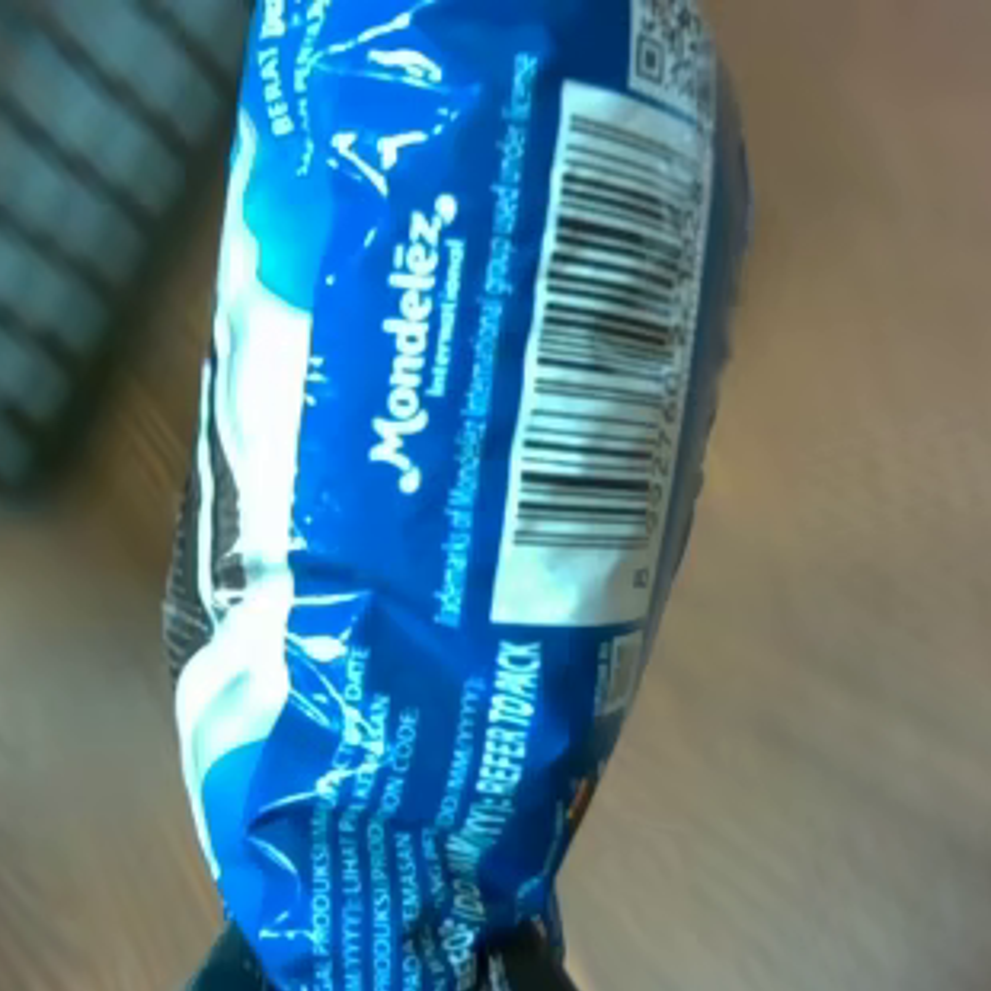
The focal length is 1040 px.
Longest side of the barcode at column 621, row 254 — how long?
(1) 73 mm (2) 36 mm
(2) 36 mm
